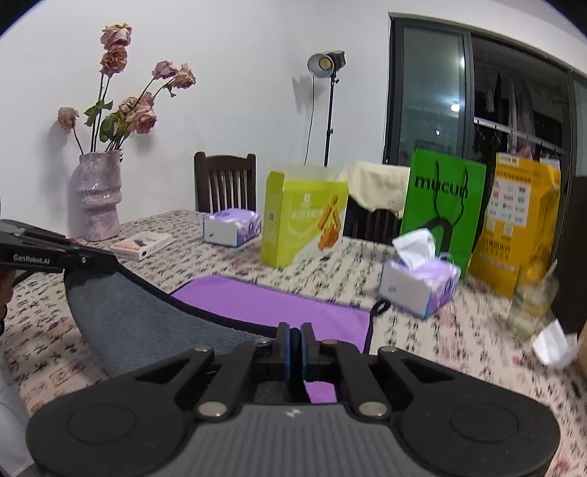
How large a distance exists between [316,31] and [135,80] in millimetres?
1716

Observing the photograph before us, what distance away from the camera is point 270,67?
1.26 meters

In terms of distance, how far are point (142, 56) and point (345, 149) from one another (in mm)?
1496

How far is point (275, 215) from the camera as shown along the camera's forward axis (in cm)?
49.3

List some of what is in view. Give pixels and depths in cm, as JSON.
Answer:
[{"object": "grey underside", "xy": [139, 319], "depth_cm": 17.1}, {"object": "vase", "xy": [99, 196], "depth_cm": 55.1}]

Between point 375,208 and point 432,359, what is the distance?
3.854ft

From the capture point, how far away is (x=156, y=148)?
811mm

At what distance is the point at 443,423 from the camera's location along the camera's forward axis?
0.04 m

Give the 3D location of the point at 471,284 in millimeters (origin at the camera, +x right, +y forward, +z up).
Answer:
(395, 519, -45)

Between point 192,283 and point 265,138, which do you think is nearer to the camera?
point 192,283

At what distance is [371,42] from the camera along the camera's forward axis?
149.6 cm

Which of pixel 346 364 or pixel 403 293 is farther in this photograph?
pixel 403 293

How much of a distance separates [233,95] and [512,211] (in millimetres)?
1208

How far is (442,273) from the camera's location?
388 millimetres

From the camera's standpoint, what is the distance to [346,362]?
7.9 centimetres

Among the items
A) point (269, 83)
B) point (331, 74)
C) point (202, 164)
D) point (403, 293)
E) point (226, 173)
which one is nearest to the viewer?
point (403, 293)

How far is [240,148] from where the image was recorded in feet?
4.13

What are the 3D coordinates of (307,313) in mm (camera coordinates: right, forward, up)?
(17, 367, -67)
